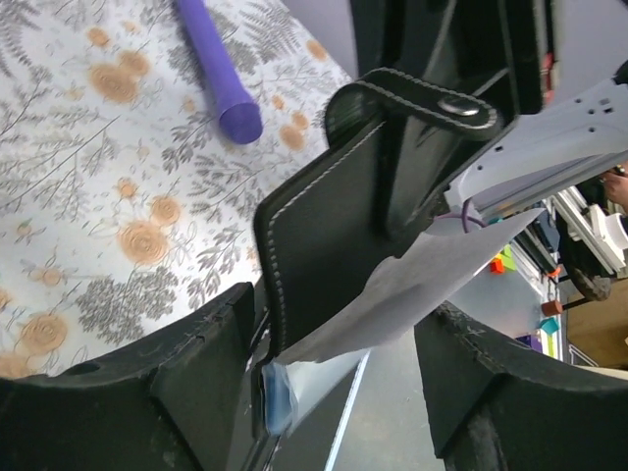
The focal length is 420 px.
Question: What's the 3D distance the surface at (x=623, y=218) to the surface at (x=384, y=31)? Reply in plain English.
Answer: My estimate is 143 cm.

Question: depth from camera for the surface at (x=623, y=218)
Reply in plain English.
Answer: I'd say 123 cm.

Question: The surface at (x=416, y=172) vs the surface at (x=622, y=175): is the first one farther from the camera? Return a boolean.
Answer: false

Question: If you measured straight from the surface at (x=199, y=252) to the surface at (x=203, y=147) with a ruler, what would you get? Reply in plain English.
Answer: It's about 13 cm.

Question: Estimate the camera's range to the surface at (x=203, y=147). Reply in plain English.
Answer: The depth is 47 cm.

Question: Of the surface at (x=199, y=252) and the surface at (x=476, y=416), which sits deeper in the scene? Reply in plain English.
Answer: The more distant is the surface at (x=199, y=252).

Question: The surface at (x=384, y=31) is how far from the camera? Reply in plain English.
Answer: It's about 14 cm away.

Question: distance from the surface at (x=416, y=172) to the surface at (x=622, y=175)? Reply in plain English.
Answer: Around 161 cm.

